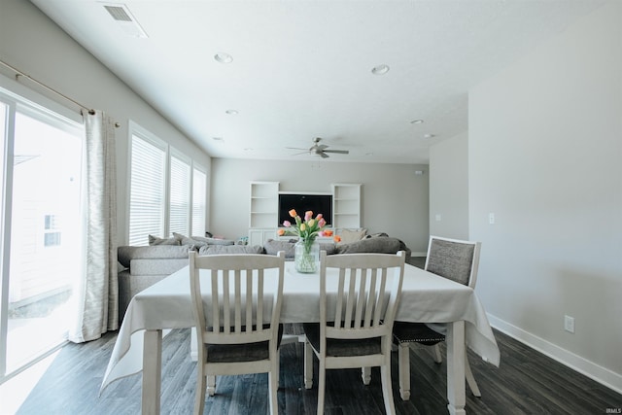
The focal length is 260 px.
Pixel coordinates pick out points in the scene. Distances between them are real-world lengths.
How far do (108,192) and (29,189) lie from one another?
1.69 feet

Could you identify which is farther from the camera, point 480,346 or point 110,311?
point 110,311

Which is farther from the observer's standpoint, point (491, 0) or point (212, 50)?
point (212, 50)

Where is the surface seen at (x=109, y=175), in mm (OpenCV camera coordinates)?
(-1927, -306, 2463)

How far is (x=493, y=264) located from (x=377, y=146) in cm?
351

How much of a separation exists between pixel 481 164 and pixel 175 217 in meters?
4.71

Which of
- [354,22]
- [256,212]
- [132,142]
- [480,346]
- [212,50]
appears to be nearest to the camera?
[480,346]

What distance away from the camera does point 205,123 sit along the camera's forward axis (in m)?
4.25

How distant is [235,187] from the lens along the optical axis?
22.6ft

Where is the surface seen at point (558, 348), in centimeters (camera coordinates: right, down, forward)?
(199, 113, 207)

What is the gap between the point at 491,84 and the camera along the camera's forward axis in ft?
9.00

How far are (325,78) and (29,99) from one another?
2434mm

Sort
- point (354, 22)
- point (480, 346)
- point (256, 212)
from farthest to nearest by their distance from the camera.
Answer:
point (256, 212)
point (354, 22)
point (480, 346)

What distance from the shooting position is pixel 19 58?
5.87ft

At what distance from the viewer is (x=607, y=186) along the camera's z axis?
70.2 inches

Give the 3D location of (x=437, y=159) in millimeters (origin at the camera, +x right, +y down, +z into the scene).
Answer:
(2616, -982, 5316)

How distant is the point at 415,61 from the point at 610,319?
2493mm

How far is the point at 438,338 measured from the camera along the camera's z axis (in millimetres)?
1555

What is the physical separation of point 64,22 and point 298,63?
188 cm

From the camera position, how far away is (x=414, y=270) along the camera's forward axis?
1.92 m

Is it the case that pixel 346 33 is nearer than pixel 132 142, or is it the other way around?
pixel 346 33

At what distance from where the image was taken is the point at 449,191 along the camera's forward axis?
16.1 ft

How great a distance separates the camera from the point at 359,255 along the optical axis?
1.26m
